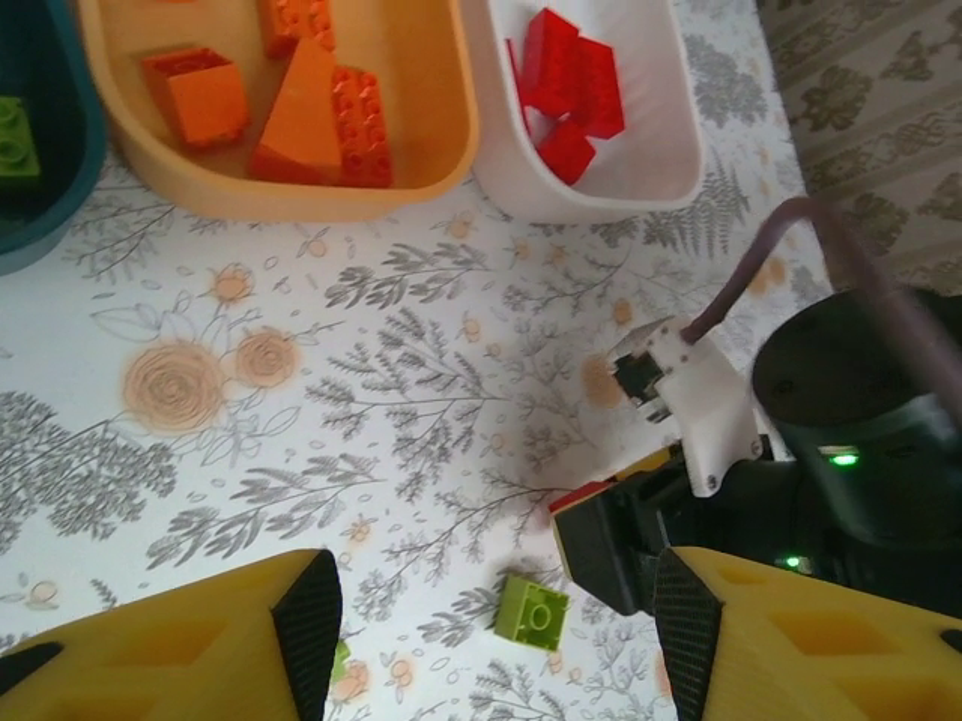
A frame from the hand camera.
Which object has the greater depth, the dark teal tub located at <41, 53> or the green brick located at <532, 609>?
The green brick.

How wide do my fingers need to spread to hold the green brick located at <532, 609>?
3.6 centimetres.

